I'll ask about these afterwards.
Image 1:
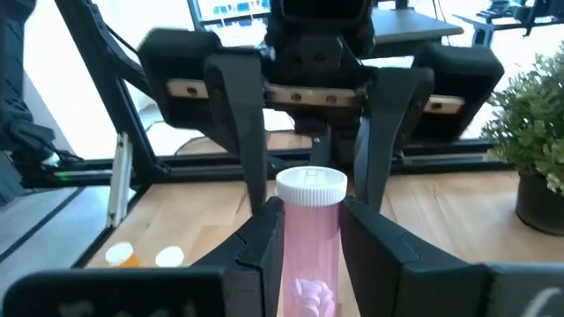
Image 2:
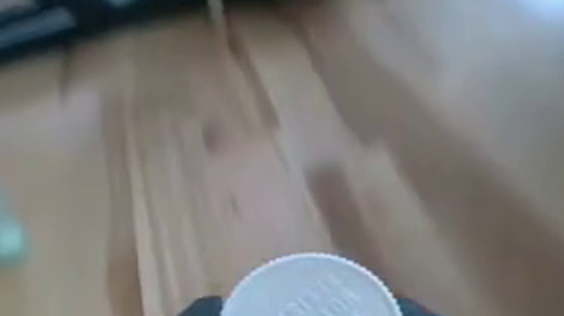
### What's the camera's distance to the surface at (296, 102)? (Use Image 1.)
It's roughly 16.8 cm from the lens.

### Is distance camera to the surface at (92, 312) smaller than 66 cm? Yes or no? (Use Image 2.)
Yes

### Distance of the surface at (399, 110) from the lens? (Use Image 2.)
The depth is 35.9 cm.

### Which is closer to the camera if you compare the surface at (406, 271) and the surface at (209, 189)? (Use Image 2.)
The nearer one is the surface at (406, 271).

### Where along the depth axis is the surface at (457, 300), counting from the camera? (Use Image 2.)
Depth: 25.5 cm.

